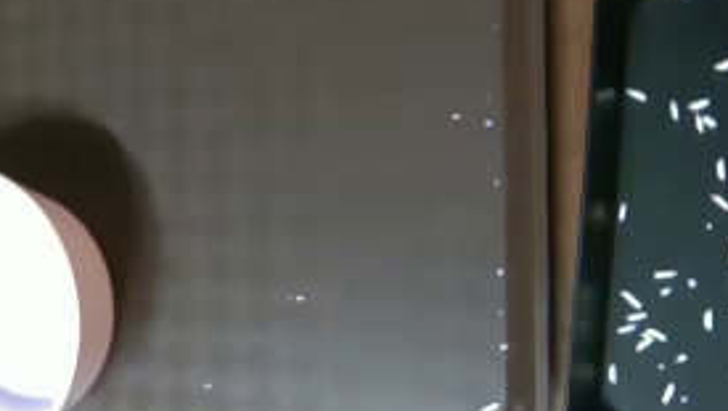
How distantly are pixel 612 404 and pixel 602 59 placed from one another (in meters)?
0.114

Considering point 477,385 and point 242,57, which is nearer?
point 477,385

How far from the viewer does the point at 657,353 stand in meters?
0.297

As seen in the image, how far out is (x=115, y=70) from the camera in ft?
1.146

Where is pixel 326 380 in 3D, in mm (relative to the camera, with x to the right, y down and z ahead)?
(-15, 65, 324)

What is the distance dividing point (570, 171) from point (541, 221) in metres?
0.019

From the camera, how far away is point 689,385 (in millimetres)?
295

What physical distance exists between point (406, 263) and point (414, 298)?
0.013 meters

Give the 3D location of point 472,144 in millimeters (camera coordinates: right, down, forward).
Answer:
(36, -21, 311)

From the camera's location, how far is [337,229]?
0.324m

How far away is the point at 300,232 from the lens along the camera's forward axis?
1.076 ft

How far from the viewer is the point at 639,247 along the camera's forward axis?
29.9cm

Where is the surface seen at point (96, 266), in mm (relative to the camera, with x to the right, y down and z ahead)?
(-109, 25, 337)

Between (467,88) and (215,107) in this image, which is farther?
(215,107)

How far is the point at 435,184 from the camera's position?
31.4cm

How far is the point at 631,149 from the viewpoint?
0.986ft

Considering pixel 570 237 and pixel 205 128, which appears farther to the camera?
pixel 205 128

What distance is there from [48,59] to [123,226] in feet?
0.268

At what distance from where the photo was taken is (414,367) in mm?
316

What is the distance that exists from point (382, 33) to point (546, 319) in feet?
0.381

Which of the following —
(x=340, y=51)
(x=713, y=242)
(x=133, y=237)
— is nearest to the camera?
(x=713, y=242)

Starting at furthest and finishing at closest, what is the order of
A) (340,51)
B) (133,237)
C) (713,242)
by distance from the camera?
(133,237)
(340,51)
(713,242)

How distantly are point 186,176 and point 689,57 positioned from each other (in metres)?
0.184
